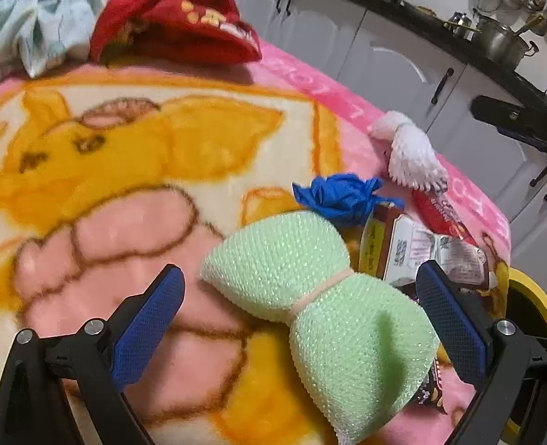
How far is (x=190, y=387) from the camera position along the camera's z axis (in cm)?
11.8

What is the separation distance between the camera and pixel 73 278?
13.1cm

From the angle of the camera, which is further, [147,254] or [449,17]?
[449,17]

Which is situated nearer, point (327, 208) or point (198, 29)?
point (327, 208)

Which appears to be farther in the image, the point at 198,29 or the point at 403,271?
the point at 198,29

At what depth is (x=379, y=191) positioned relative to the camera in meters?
0.257

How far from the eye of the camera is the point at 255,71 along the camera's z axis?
14.39 inches

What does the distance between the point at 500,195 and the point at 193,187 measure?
2.753ft

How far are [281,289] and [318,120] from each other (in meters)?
0.245

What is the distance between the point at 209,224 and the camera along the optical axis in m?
0.184

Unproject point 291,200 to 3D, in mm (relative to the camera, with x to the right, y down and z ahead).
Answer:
(14, -17, 220)

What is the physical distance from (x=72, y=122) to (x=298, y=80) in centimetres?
31.5

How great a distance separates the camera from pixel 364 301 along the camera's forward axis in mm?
132

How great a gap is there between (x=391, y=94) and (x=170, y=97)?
2.551 feet

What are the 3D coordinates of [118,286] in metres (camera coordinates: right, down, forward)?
(-0.086, 0.037, 0.139)

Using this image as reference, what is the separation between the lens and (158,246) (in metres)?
0.162

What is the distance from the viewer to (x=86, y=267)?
0.138 m

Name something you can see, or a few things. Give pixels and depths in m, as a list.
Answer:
- mint green bow-shaped scrubber [324,303]: 0.126 m
